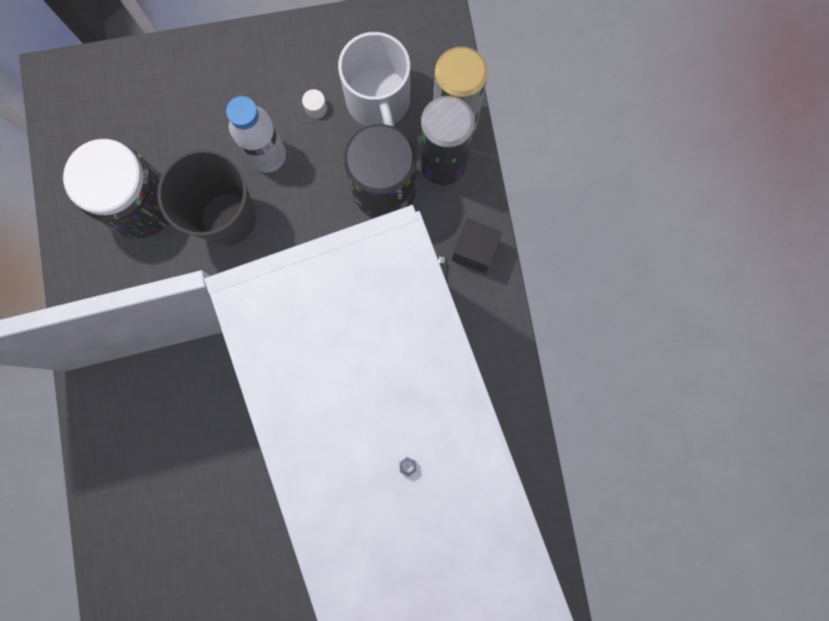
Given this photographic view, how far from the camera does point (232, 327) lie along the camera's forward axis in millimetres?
573

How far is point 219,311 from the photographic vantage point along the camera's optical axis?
22.64 inches

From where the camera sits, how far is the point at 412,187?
2.535 ft

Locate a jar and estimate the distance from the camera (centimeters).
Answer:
(115, 188), 72.4 centimeters

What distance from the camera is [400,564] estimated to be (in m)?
0.548

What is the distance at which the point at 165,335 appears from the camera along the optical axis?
745 millimetres

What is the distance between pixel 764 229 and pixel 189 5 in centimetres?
155.7

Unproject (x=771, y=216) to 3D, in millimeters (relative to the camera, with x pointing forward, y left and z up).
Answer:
(1761, -880, 233)

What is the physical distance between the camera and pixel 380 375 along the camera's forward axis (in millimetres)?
568

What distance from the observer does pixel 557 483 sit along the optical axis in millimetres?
790

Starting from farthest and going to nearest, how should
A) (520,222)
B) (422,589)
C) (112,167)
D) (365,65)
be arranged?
(520,222) → (365,65) → (112,167) → (422,589)

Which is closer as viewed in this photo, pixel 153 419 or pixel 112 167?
pixel 112 167

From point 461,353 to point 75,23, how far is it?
5.154 feet

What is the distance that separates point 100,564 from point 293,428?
0.377 m

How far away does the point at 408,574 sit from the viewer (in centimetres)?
54.7

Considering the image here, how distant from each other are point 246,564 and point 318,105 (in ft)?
1.710

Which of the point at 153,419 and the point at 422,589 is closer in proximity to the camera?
the point at 422,589

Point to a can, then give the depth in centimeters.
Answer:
[381, 169], 72.5 centimeters

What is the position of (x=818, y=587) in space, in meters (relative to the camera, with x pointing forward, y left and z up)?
(1.642, -0.928, -0.638)
